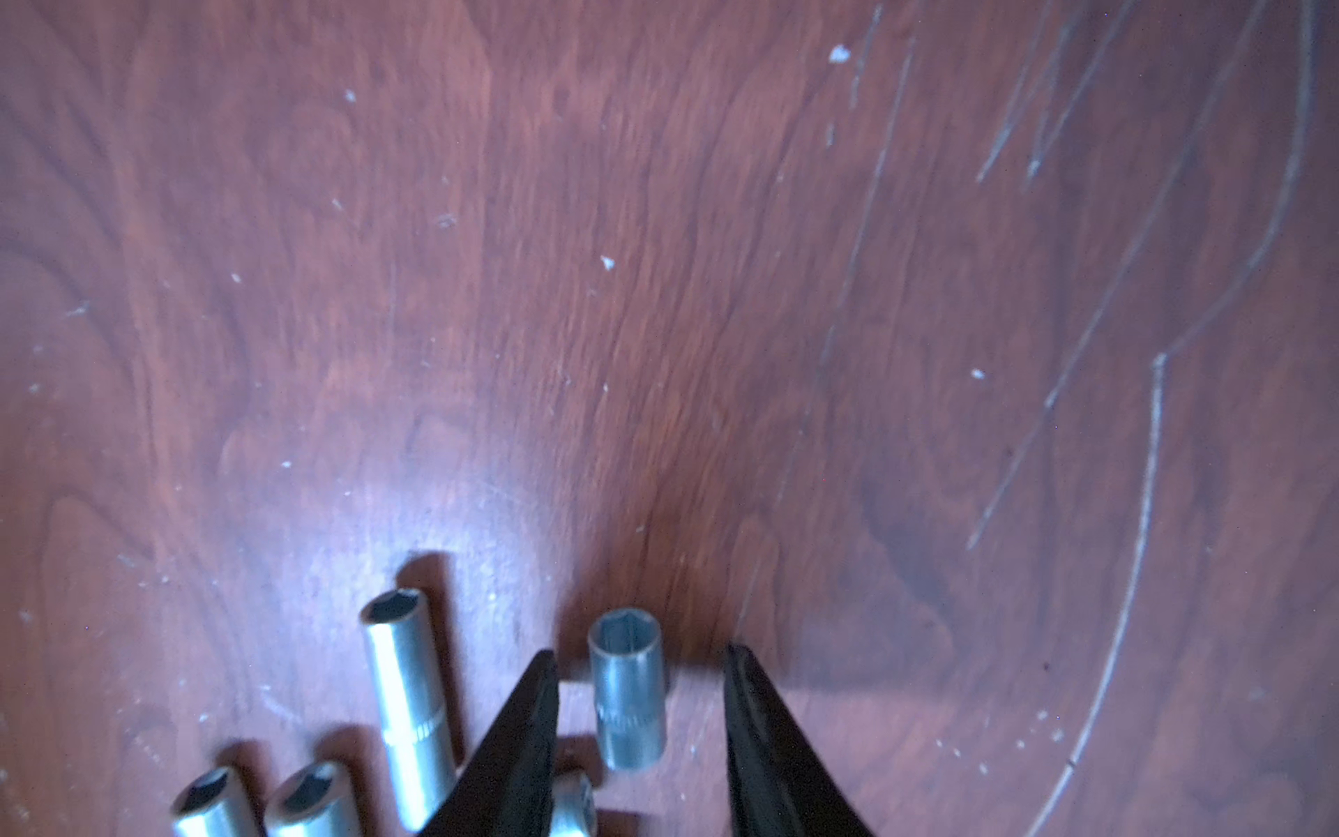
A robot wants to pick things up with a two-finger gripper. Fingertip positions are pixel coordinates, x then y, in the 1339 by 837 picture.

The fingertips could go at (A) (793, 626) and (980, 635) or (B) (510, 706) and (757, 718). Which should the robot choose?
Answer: B

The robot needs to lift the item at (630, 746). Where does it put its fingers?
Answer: [[545, 677], [720, 676]]

